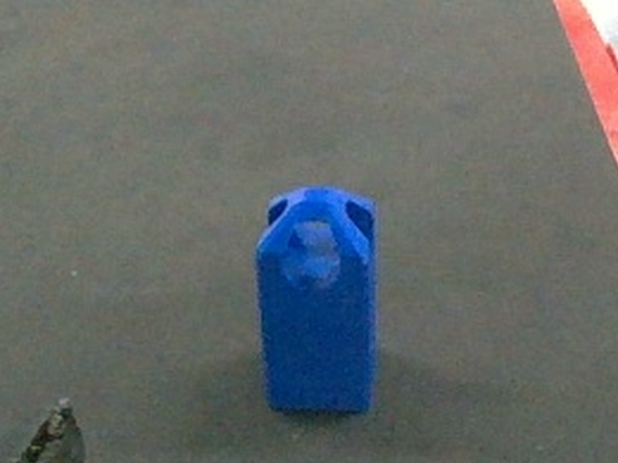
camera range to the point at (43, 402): 42.8 centimeters
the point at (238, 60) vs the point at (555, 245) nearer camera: The point at (555, 245)
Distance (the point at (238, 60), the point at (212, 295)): 35.0 centimeters
